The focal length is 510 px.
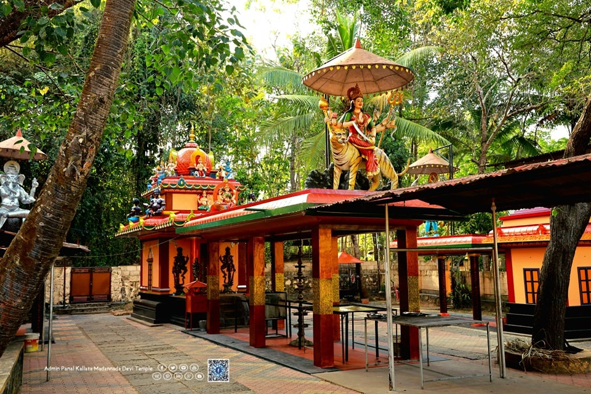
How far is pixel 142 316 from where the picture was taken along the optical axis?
1805 cm

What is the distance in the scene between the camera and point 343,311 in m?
9.15

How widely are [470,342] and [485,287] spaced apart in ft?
29.1

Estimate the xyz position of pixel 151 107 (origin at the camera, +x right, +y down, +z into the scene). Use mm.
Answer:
(-2564, -1597, 9109)

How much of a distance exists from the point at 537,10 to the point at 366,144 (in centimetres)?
475

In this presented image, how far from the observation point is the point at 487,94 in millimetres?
19078

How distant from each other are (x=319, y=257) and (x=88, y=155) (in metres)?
5.21

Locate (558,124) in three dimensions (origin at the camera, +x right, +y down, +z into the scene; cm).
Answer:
(989, -272, 1919)

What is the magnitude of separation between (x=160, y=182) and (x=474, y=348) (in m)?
11.6

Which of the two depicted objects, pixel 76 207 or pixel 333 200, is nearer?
pixel 76 207

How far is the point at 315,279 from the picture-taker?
9.12 meters

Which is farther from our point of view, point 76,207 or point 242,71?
point 242,71

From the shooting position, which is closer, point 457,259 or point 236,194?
point 236,194

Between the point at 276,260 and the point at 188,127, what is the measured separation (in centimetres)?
1377

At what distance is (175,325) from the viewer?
1620 centimetres

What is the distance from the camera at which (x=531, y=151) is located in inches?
844

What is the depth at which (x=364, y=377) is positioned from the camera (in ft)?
27.0

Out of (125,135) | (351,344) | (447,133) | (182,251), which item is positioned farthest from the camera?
(447,133)

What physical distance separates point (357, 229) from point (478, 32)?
21.6ft

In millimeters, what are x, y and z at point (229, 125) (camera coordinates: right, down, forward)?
(-3393, -3646, 26188)

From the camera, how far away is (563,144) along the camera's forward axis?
91.3 feet

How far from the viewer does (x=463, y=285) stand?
21484 millimetres

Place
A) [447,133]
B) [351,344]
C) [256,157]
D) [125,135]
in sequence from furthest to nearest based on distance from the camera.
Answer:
[256,157]
[447,133]
[351,344]
[125,135]
